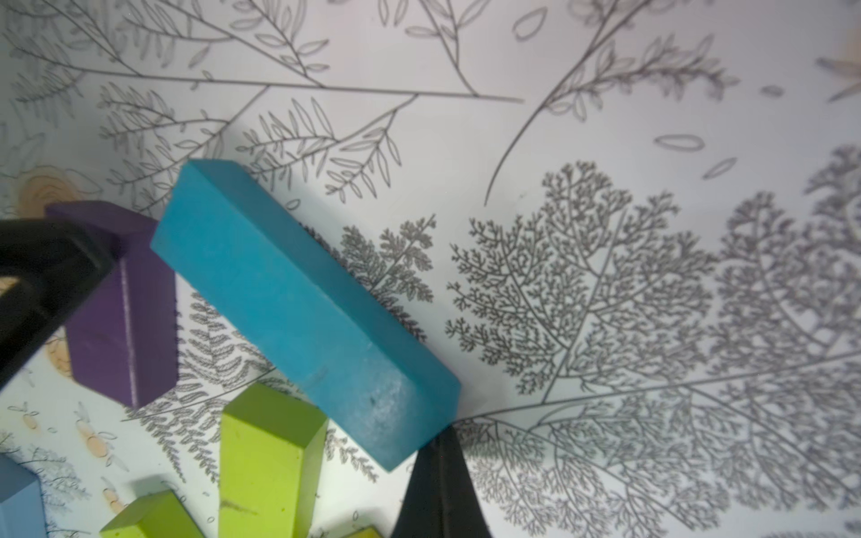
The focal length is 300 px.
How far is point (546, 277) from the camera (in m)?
0.078
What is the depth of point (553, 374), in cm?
8.4
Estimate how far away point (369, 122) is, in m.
0.077
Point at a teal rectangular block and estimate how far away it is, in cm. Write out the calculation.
Pixel: (297, 308)
Endpoints: (261, 351), (343, 268)
Size in pixels = √((343 − 261)² + (351 − 268)²) = 117 px
Physical size ≈ 3.1 cm
Distance = focal length × physical size ÷ size in pixels = 300 × 3.1 ÷ 117 = 7.9 cm
